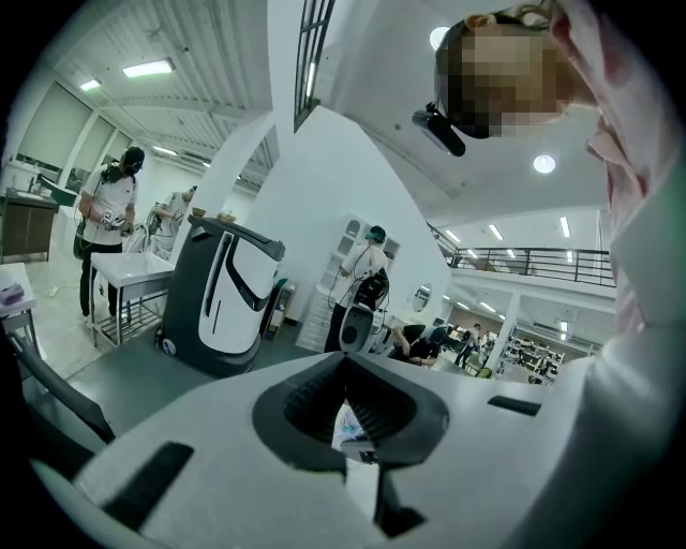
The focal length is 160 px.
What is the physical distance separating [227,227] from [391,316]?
268.7 centimetres

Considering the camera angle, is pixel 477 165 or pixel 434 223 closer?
pixel 477 165

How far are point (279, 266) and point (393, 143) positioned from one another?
604.9 centimetres

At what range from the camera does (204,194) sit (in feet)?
3.600

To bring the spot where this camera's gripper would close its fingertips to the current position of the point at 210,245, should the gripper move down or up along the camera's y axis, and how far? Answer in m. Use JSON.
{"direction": "up", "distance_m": 0.224}

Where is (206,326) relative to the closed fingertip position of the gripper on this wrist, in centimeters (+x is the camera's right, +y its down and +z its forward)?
(-87.0, 28.6, 70.7)

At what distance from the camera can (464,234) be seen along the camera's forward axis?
20.804 ft

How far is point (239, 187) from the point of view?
3810mm

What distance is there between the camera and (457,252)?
544.4 cm

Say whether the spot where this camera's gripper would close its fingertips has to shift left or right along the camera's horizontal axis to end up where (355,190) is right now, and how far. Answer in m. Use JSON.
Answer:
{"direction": "right", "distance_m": 0.188}

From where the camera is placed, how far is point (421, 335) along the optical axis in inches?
65.52

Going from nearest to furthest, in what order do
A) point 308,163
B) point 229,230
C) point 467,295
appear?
point 229,230 < point 308,163 < point 467,295

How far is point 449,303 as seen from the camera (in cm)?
656.6

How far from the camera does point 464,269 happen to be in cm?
454.2

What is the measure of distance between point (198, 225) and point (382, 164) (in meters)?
2.822

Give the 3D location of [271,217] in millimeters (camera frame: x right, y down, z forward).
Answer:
(-1005, -791, 2117)

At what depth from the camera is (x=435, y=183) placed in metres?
5.430

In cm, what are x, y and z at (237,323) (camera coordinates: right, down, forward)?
(-68.2, 32.7, 91.5)

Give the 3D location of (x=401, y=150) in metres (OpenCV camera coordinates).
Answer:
(2.084, -4.359, 4.770)

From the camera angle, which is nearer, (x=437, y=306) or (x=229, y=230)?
(x=229, y=230)

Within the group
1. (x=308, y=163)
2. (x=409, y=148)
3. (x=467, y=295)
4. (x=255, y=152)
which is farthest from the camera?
(x=467, y=295)

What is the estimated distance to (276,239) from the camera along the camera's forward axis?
215.8cm

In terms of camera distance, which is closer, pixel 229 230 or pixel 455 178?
pixel 229 230

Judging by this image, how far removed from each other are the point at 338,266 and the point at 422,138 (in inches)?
202.04

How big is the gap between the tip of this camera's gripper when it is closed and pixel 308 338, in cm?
194.2

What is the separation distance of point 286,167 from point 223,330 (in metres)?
2.305

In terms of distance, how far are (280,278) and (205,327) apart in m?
1.424
